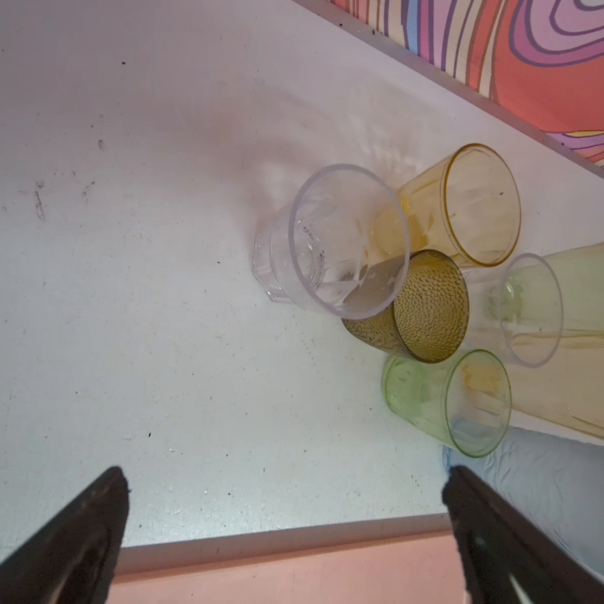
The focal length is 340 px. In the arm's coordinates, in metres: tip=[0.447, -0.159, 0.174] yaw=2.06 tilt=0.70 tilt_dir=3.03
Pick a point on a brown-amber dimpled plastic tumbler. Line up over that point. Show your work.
Brown-amber dimpled plastic tumbler: pixel (416, 330)
Where the gripper would land: (184, 395)
Gap right in the picture ≈ 0.137 m
Gap up in the picture ≈ 0.042 m
Picture right, in the arm's axes = (cos(yaw), sin(yaw)) = (cos(2.06), sin(2.06)) = (-0.470, 0.883)
Picture up, in the arm's axes = (-sin(yaw), cos(yaw)) = (-0.883, -0.470)
Move = gap right × picture right + gap up × picture up = 0.137 × (-0.470, 0.883) + 0.042 × (-0.883, -0.470) = (-0.101, 0.101) m
Goal = tip + move = (0.447, -0.159) + (-0.101, 0.101) = (0.346, -0.058) m
Length of the move = √((-0.101)² + 0.101²) = 0.143 m
Lined up already (within 0.02 m)? 0.143 ≥ 0.02, so no
